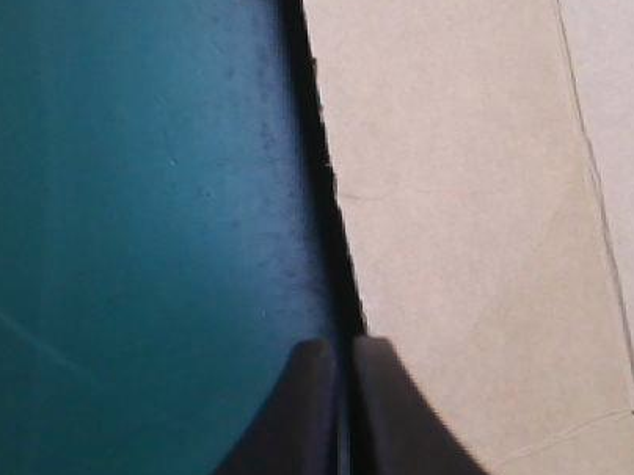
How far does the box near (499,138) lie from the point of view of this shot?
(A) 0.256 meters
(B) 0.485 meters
A
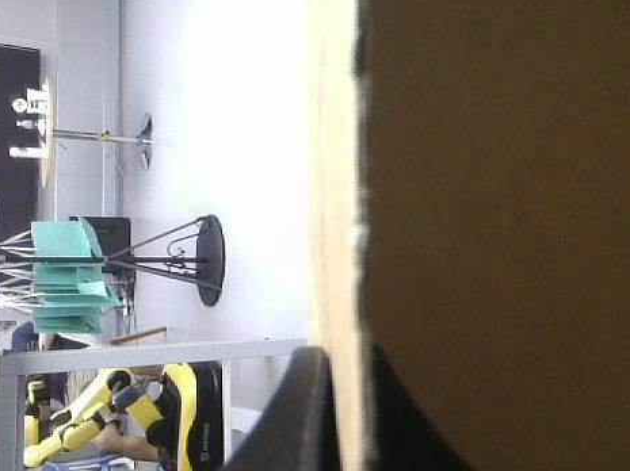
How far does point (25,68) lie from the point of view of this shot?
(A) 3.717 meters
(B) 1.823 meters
A
